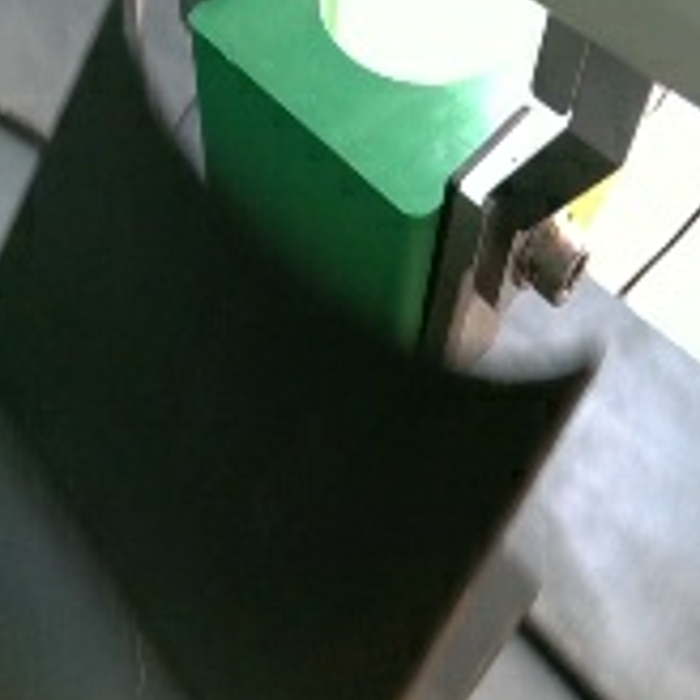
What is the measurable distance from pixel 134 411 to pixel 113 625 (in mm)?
31

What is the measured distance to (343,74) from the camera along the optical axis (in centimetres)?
12.2

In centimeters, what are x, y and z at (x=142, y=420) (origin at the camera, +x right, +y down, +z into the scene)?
(-4.0, 1.0, 12.8)

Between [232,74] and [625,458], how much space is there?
0.305m

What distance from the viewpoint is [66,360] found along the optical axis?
0.139 meters

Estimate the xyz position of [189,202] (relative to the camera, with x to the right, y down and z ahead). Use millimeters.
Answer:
(-31, -22, 129)

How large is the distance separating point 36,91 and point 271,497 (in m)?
0.332

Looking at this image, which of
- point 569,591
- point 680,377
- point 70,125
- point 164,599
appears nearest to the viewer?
point 164,599

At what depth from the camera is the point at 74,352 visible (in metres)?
0.138

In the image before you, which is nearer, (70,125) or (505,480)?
(505,480)

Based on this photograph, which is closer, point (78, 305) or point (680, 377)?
point (78, 305)

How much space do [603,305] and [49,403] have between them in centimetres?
37.1

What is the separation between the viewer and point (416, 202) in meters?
0.108

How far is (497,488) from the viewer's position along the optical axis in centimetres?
9.9

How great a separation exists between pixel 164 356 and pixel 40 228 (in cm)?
4.5

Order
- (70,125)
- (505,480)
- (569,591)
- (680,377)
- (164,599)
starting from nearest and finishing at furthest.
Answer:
(505,480), (164,599), (70,125), (569,591), (680,377)

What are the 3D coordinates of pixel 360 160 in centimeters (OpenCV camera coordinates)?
(0.2, -2.3, 11.2)

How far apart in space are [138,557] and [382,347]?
56mm

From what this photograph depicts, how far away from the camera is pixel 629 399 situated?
38.9 cm

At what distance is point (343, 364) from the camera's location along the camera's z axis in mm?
111

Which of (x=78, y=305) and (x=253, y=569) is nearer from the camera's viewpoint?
(x=253, y=569)

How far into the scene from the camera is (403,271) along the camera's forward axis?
111mm

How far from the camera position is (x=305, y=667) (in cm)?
10.8
